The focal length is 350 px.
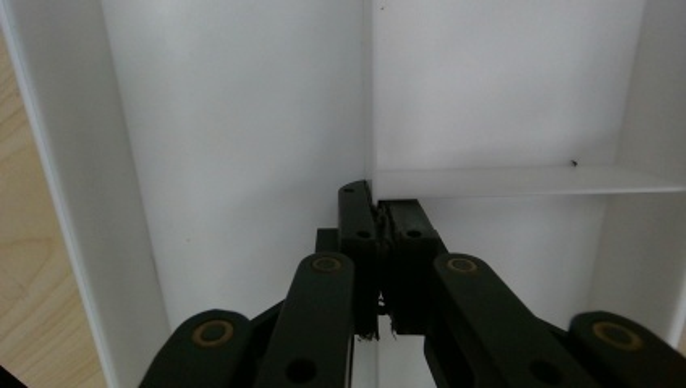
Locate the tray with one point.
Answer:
(225,122)

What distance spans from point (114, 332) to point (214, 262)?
0.034 metres

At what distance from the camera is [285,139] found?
108 mm

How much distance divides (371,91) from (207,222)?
0.068 metres

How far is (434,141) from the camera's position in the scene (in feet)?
0.350

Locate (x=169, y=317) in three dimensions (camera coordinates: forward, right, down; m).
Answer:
(0.130, -0.065, 0.046)

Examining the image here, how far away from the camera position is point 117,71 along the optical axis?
10.4 centimetres

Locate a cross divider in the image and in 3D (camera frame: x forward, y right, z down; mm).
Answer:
(518, 180), at (101, 51, -4)

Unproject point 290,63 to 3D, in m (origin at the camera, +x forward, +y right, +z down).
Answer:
(0.102, -0.015, -0.038)

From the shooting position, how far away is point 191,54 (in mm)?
102

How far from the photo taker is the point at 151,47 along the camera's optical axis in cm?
10.2

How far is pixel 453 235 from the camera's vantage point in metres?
0.116

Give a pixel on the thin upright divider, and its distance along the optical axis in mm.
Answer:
[369,89], 100 mm

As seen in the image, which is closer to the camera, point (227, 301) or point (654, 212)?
point (654, 212)

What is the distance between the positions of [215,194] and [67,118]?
43 mm

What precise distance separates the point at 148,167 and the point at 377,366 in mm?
108

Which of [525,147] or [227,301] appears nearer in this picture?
[525,147]

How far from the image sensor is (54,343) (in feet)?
0.445

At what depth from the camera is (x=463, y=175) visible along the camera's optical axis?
10.5 centimetres

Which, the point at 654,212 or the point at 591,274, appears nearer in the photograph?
the point at 654,212
